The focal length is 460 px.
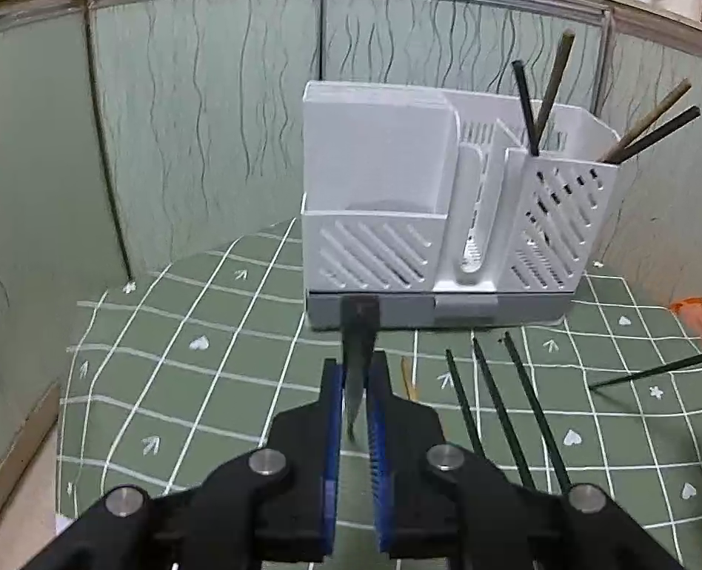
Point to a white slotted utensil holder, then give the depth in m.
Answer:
(445, 209), 0.315 m

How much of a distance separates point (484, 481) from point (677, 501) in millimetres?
294

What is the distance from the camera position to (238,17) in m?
0.621

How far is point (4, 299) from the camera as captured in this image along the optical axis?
58.3cm

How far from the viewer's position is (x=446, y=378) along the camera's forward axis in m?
0.338

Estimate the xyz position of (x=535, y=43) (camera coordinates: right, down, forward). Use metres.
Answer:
(0.283, -0.365, 0.582)

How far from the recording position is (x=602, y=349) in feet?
1.204

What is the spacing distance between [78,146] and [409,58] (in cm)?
61.8

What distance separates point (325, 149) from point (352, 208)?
4.9cm

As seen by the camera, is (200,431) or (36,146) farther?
(36,146)

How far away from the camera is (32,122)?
0.583m

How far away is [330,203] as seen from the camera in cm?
33.0

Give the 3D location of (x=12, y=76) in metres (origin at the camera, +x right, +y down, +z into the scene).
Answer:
(-0.527, -0.316, 0.507)

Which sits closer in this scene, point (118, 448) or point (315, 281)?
point (118, 448)

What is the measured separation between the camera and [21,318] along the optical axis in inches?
24.91

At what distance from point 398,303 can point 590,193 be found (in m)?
0.174

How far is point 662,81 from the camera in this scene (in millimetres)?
555

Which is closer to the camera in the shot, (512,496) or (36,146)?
(512,496)

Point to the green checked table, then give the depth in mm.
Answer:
[217,363], 337 mm

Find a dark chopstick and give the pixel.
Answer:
(358, 342)
